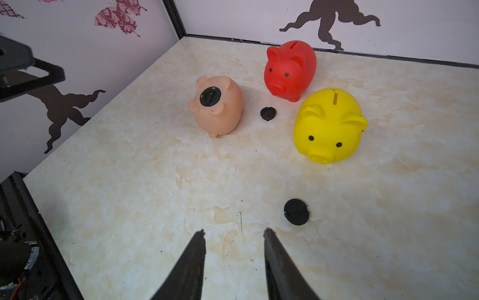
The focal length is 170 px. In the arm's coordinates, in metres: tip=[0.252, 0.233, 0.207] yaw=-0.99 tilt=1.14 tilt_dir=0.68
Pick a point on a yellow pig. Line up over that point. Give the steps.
Yellow pig: at (331, 123)
Where the gripper would land: (263, 268)
Error right in the picture ≈ 0.120 m
Error up in the picture ≈ 0.148 m
Picture right, in the arm's axes = (cos(yaw), sin(yaw)) = (cos(-0.99), sin(-0.99)) = (0.549, -0.836)
Picture up, in the arm's axes = (-sin(yaw), cos(yaw)) = (0.836, 0.549)
Move = error right · picture right + error up · picture up = 0.120 · (0.549, -0.836) + 0.148 · (0.836, 0.549) = (0.190, -0.019) m
Goal = tip + move = (0.252, 0.233) + (0.190, -0.019) = (0.442, 0.214) m
Length of the move = √(0.190² + (-0.019)²) = 0.191 m
Already lined up (within 0.02 m)? 0.191 ≥ 0.02, so no
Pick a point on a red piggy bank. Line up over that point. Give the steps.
Red piggy bank: at (290, 70)
Where the gripper would land: (263, 268)
Error right in the picture ≈ 0.092 m
Error up in the picture ≈ 0.292 m
Picture right, in the arm's axes = (cos(yaw), sin(yaw)) = (cos(-0.99), sin(-0.99)) = (0.549, -0.836)
Picture up, in the arm's axes = (-sin(yaw), cos(yaw)) = (0.836, 0.549)
Move = error right · picture right + error up · picture up = 0.092 · (0.549, -0.836) + 0.292 · (0.836, 0.549) = (0.295, 0.083) m
Goal = tip + move = (0.252, 0.233) + (0.295, 0.083) = (0.547, 0.316) m
Length of the move = √(0.295² + 0.083²) = 0.306 m
Already lined up (within 0.02 m)? 0.306 ≥ 0.02, so no
